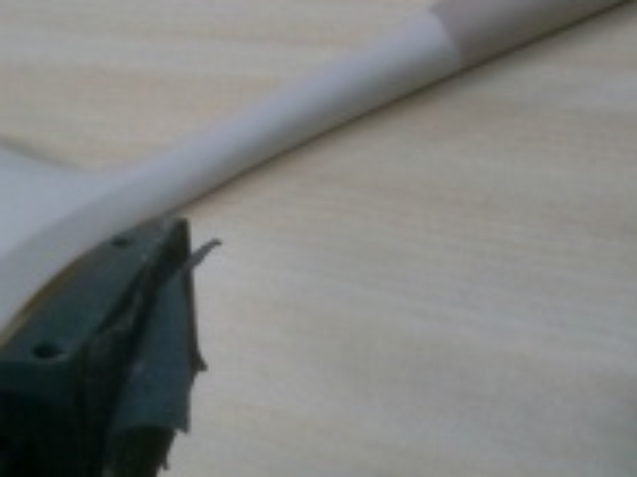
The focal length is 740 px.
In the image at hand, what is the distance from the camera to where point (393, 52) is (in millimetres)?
163

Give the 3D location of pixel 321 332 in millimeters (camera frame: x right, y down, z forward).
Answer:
(1, 19, 149)

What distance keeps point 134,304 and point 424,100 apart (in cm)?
10.4

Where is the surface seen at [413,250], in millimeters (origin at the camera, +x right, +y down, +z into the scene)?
(20, 2, 150)

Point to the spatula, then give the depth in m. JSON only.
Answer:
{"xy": [325, 103], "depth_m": 0.167}

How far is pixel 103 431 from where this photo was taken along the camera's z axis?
73mm

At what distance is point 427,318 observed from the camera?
0.143 m

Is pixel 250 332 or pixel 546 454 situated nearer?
pixel 546 454

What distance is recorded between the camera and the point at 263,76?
7.28 inches

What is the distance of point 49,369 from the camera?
0.067 m

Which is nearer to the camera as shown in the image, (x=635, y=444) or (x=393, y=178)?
(x=635, y=444)

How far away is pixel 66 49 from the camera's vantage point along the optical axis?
8.42 inches

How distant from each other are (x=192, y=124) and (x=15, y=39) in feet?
0.252

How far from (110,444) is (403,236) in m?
0.090

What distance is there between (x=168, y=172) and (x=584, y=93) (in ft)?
0.316

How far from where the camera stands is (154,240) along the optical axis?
0.297 feet

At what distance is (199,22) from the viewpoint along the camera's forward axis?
20.2cm

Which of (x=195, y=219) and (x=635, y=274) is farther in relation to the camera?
(x=195, y=219)
